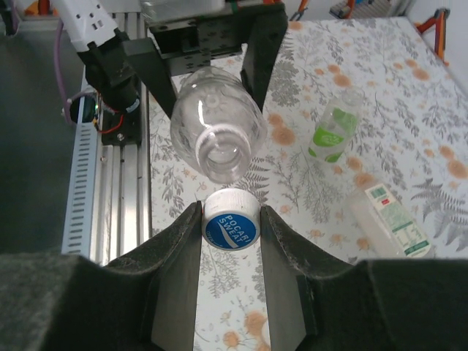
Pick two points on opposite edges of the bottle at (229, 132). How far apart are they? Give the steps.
Real span: about 6.2 cm
Edge pixels: (177, 99), (258, 150)
Span in pixels = sqrt((258 - 177)^2 + (150 - 99)^2) = 96 px
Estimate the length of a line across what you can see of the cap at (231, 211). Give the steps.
Real span: about 3.1 cm
Edge pixels: (231, 188), (231, 250)
Span in pixels = 250 - 188 = 62 px
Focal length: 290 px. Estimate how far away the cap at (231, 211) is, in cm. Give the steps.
Distance from the camera = focal length * real span / span in pixels = 290 * 3.1 / 62 = 14.5 cm
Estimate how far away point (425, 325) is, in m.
0.030
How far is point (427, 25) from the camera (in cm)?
77.6
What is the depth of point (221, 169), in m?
0.165
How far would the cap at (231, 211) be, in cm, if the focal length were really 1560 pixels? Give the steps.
Distance from the camera = focal length * real span / span in pixels = 1560 * 3.1 / 62 = 78.0 cm
